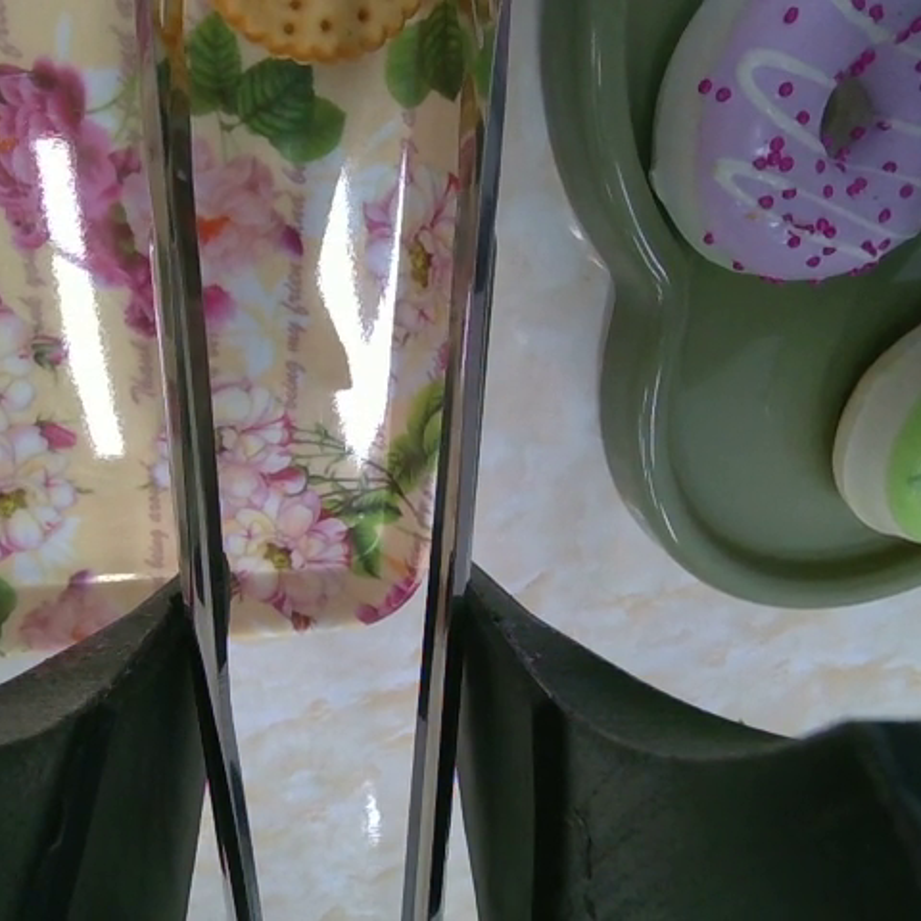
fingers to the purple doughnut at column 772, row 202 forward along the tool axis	53 millimetres.
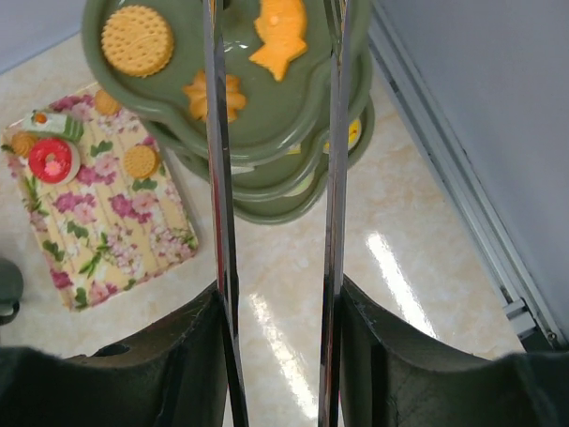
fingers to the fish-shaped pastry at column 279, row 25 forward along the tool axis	188 millimetres.
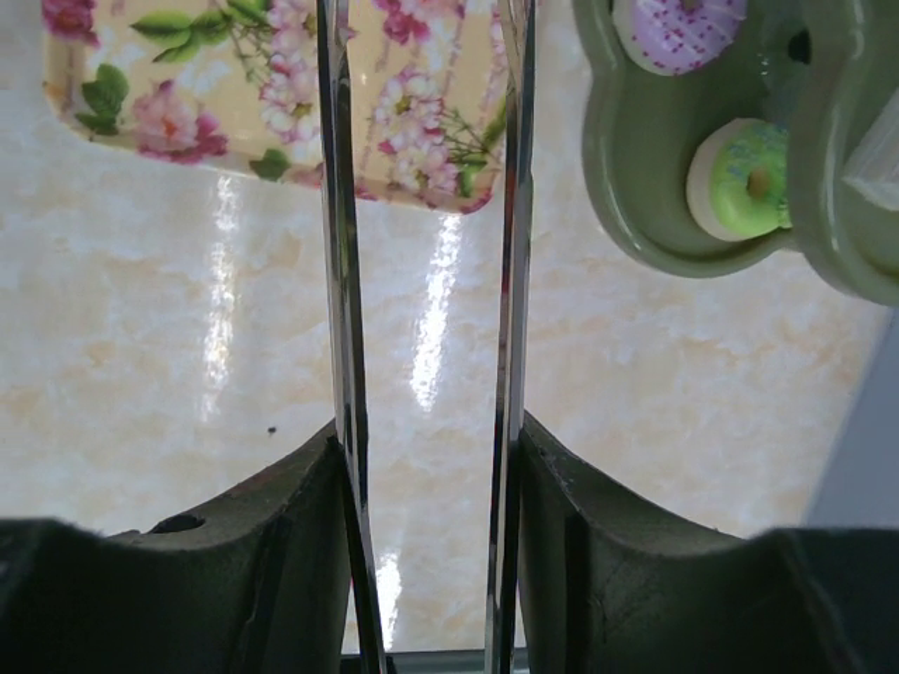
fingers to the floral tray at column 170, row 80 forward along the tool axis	180 millimetres.
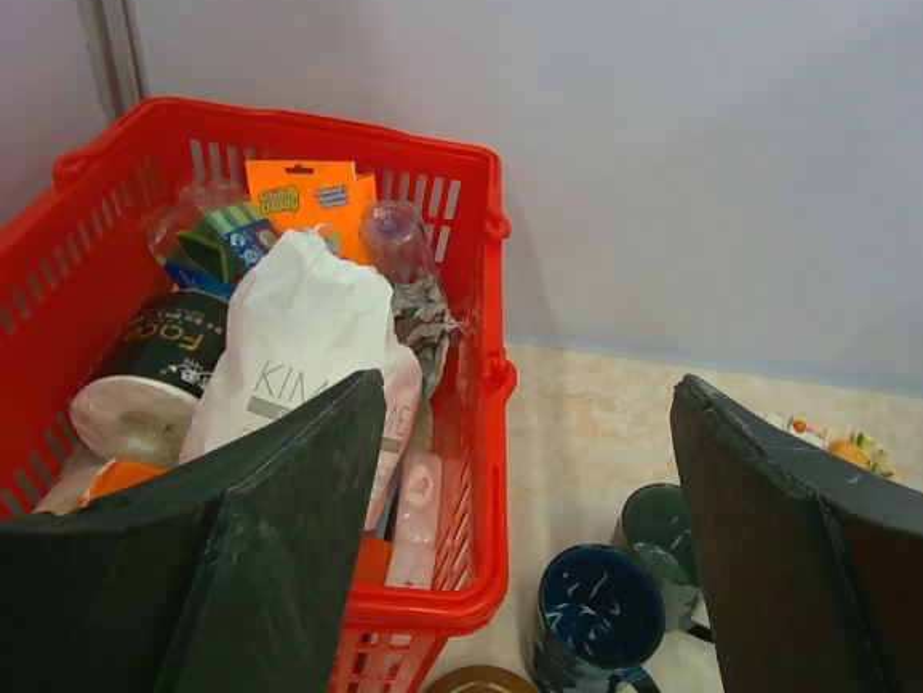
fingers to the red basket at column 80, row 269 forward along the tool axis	224 millimetres.
